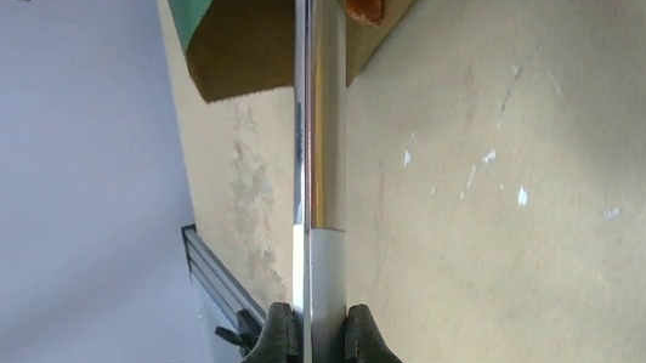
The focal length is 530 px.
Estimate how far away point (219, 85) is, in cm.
21.8
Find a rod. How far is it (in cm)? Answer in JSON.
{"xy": [318, 231], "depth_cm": 12.3}
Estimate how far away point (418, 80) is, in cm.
23.7
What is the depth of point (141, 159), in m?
0.642
